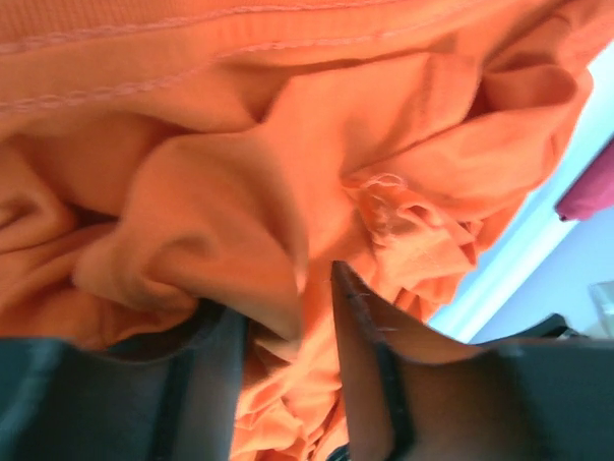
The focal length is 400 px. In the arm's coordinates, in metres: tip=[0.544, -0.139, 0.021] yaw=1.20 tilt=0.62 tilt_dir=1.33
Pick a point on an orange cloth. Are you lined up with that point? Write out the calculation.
Orange cloth: pixel (181, 137)
Where the gripper would land, going straight down: (286, 262)
Gap right in the picture ≈ -0.027 m
Gap up in the picture ≈ 0.068 m
Picture right, in the arm's axes = (cos(yaw), sin(yaw)) = (cos(1.20), sin(1.20)) = (0.362, 0.932)
Picture up, in the arm's axes = (-sin(yaw), cos(yaw)) = (-0.932, 0.362)
Move = gap right × picture right + gap up × picture up = -0.027 × (0.362, 0.932) + 0.068 × (-0.932, 0.362) = (-0.073, -0.001) m
Goal = tip + move = (0.544, -0.139) + (-0.073, -0.001) = (0.471, -0.140) m
Length of the move = √((-0.073)² + (-0.001)²) = 0.073 m
Lined up (within 0.02 m)? 0.073 ≥ 0.02, so no
